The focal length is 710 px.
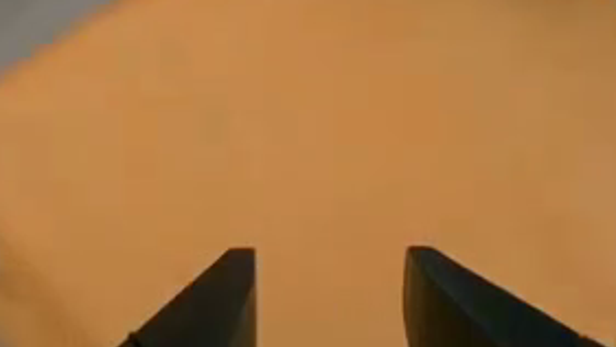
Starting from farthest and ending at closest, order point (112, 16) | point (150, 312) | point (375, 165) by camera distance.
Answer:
1. point (112, 16)
2. point (375, 165)
3. point (150, 312)

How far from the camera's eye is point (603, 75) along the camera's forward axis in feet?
0.684

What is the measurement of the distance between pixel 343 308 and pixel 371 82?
6.9 centimetres

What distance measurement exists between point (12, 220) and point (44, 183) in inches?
0.49

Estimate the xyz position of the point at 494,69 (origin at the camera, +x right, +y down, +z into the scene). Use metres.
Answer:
(0.053, -0.030, 0.206)

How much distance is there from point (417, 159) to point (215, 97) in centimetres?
5.7

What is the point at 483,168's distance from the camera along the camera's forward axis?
187 millimetres

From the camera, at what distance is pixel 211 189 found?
17.7 cm

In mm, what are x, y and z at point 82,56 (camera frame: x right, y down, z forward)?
(-64, -33, 198)

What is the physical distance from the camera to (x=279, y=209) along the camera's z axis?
0.576 feet

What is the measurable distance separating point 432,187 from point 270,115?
0.154 ft

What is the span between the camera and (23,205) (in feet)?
0.560

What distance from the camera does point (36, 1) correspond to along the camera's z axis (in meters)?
0.210

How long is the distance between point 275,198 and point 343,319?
0.035 m

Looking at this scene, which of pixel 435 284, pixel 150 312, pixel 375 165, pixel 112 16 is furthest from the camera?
pixel 112 16

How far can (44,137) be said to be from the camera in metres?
0.182

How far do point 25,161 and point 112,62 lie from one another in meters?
0.039

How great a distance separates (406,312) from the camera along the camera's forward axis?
105 millimetres

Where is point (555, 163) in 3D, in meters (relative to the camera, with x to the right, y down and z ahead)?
(0.064, -0.003, 0.189)

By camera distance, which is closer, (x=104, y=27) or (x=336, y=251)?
(x=336, y=251)

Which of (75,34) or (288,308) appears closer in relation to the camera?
(288,308)

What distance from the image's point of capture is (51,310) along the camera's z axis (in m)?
0.156

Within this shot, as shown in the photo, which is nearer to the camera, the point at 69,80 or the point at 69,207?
the point at 69,207
